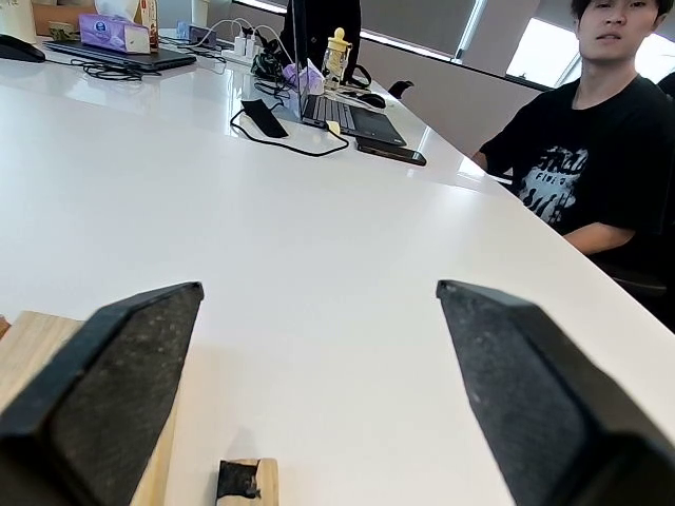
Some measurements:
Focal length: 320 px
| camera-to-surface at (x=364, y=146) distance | 62.8 cm. |
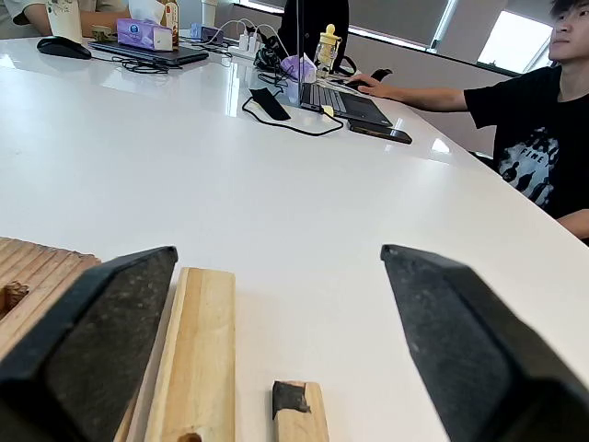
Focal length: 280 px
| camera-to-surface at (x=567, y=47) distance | 72.6 cm. |
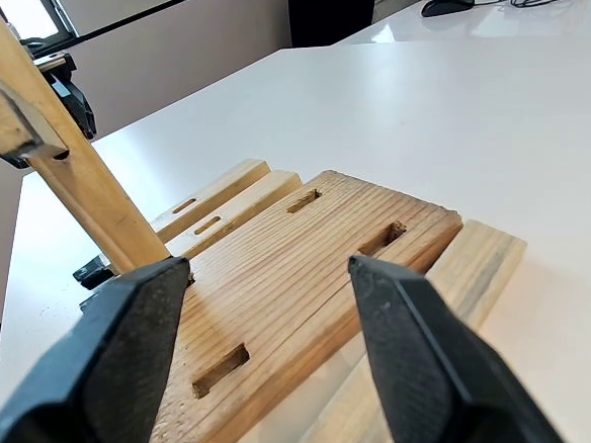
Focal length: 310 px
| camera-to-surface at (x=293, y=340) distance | 15.7 cm. |
